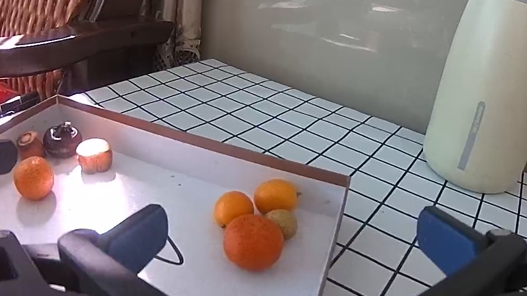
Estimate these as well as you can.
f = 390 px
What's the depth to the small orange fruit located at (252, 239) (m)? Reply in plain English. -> Looking through the camera, the small orange fruit located at (252, 239) is about 0.257 meters away.
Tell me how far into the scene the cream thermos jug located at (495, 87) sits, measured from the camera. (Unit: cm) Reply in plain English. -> The range from the camera to the cream thermos jug located at (495, 87) is 36.1 centimeters.
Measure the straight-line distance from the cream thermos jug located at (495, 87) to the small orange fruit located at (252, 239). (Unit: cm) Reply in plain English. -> The distance separating the cream thermos jug located at (495, 87) and the small orange fruit located at (252, 239) is roughly 28.2 centimeters.
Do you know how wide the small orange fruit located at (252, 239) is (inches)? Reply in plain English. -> The small orange fruit located at (252, 239) is approximately 1.7 inches in width.
